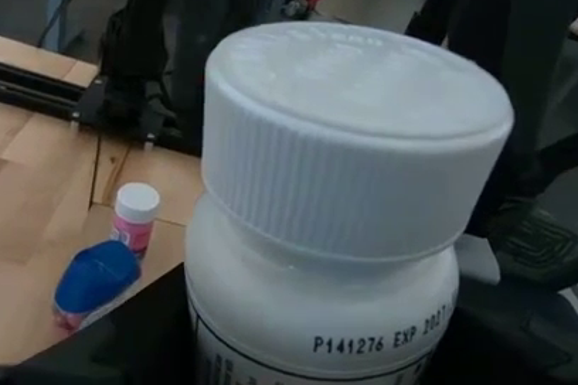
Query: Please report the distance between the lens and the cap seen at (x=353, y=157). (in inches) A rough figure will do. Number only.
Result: 2
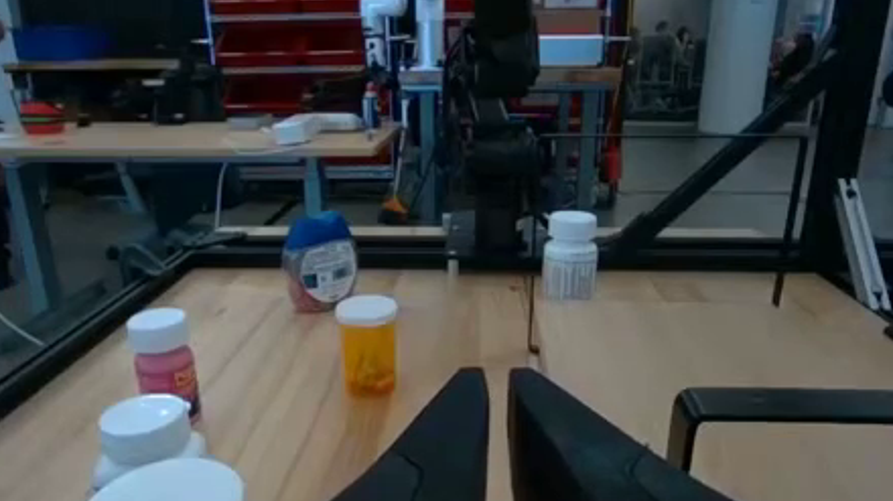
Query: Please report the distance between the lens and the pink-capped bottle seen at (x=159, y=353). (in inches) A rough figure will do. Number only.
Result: 17
